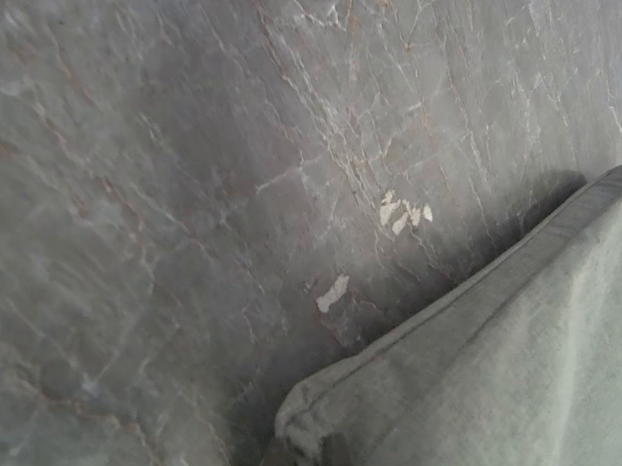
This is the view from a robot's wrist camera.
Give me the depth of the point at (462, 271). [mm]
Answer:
215 mm
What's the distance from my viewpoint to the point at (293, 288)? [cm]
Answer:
14.8 cm
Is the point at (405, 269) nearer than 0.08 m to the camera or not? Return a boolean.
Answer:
False
